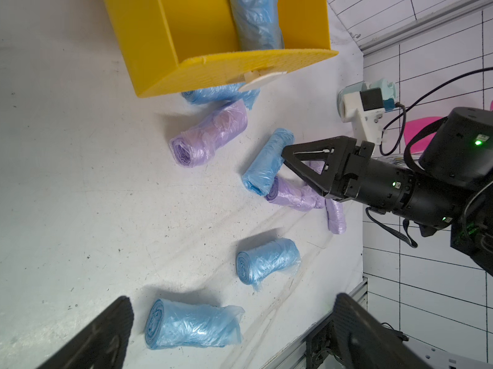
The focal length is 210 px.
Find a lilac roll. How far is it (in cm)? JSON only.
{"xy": [194, 146], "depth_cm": 20.9}
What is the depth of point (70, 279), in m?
0.171
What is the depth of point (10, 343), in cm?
14.8
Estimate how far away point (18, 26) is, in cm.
15.0
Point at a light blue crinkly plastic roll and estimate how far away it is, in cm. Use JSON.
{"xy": [274, 256], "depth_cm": 30.0}
